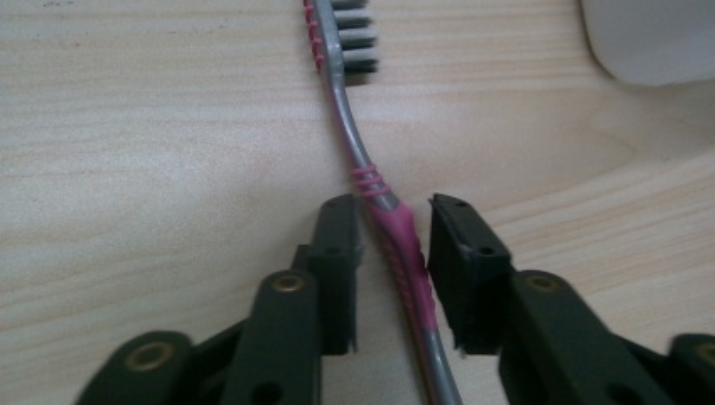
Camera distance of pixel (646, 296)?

The photo places pixel (646, 296) at a depth of 0.140 metres.

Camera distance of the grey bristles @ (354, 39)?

The photo places the grey bristles @ (354, 39) at a depth of 0.105 metres.

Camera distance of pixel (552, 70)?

The photo places pixel (552, 70) at a depth of 0.128 metres.

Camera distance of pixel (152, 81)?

The photo places pixel (152, 81) at a depth of 0.100 metres.

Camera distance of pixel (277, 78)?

The photo places pixel (277, 78) at a depth of 0.108 metres.

